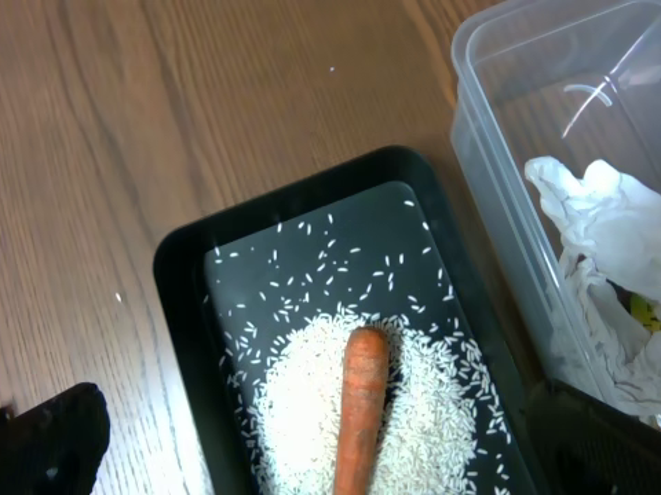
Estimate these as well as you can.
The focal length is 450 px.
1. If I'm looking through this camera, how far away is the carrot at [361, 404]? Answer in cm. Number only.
26.8
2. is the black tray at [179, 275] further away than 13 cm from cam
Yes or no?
Yes
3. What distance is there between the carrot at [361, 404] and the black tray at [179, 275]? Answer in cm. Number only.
14.6
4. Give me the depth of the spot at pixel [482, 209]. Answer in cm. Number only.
29.2
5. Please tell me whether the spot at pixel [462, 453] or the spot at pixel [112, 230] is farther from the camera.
spot at pixel [112, 230]
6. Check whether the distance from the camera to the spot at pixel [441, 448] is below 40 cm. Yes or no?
Yes
